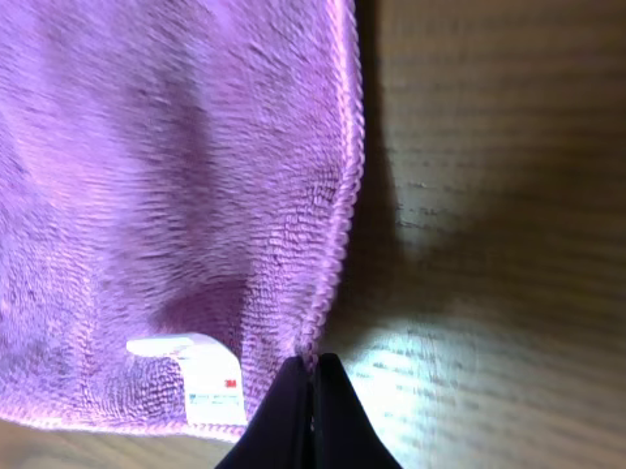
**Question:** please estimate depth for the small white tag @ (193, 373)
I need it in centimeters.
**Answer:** 12.5cm

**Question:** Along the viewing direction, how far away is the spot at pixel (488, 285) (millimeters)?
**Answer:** 93mm

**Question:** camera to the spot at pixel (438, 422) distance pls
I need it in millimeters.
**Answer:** 108mm

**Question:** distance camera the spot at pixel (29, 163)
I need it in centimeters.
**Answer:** 13.1cm

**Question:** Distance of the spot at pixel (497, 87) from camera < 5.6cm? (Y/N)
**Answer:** N

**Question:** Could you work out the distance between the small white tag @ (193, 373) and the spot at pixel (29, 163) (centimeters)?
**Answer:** 8.4cm

